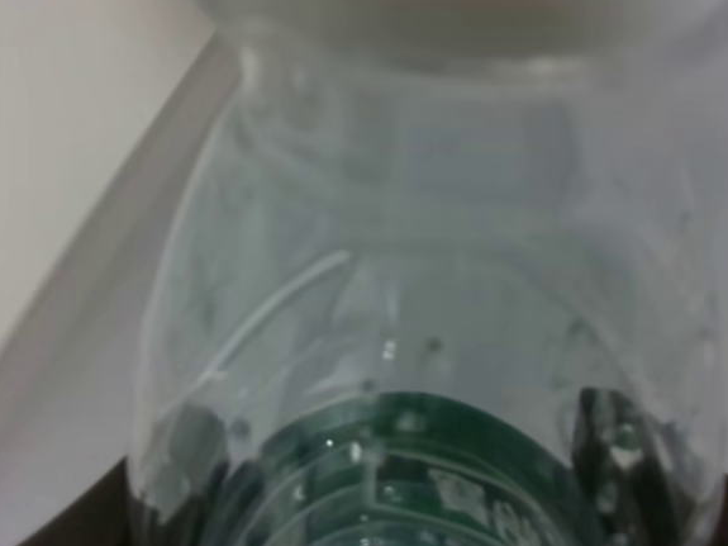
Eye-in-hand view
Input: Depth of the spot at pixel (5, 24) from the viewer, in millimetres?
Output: Depth: 212 millimetres.
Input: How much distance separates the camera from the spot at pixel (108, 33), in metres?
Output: Somewhere near 0.237 metres.
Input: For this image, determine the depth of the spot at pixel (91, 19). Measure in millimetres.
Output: Close to 231 millimetres.
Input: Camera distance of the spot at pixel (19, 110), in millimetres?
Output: Depth: 232 millimetres.
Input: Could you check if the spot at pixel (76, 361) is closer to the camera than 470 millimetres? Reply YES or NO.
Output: YES
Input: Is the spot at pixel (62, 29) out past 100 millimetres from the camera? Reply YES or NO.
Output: YES
